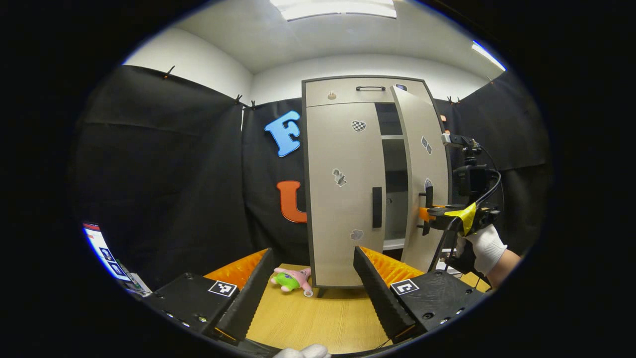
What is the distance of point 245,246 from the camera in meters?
0.961

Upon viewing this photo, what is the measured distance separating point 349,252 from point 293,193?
0.669 metres

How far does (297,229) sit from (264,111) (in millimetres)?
1073

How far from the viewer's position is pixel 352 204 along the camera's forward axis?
512mm

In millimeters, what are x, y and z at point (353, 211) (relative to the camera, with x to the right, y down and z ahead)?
(122, 115, 513)

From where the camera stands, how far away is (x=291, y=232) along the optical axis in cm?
110.6

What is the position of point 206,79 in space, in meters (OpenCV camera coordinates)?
(-1.031, -1.084, 0.915)

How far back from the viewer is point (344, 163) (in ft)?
1.686

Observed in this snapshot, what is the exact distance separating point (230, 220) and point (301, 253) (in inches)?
23.61

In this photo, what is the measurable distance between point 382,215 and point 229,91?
1.834m

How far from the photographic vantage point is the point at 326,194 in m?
0.524

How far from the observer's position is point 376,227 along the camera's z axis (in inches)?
18.52

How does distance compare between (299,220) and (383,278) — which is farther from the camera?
(299,220)

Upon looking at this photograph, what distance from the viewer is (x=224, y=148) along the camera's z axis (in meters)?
0.889

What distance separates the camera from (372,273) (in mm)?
94

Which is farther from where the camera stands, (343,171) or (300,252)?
(300,252)

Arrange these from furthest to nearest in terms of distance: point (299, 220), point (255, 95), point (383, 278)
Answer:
1. point (255, 95)
2. point (299, 220)
3. point (383, 278)

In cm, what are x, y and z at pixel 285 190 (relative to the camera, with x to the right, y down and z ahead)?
(-21.6, 7.1, 110.1)

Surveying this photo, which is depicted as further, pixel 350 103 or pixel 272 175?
pixel 272 175

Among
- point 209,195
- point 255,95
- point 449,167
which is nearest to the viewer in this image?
point 449,167

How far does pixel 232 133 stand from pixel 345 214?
950 millimetres

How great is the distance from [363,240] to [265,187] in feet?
2.727

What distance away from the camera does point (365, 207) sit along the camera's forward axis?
0.505m
